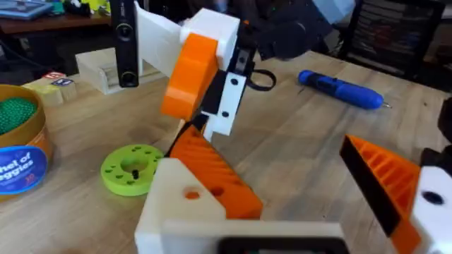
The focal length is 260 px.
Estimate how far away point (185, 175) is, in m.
0.11
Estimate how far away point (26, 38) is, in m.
1.21
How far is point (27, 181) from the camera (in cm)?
32.4
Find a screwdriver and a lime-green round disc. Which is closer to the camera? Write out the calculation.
Screwdriver: pixel (352, 94), depth ≈ 61.7 cm
Lime-green round disc: pixel (135, 158), depth ≈ 39.3 cm
Compare the depths: 39.3 < 61.7
Closer to the camera: lime-green round disc
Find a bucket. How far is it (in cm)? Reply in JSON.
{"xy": [25, 144], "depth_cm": 30.0}
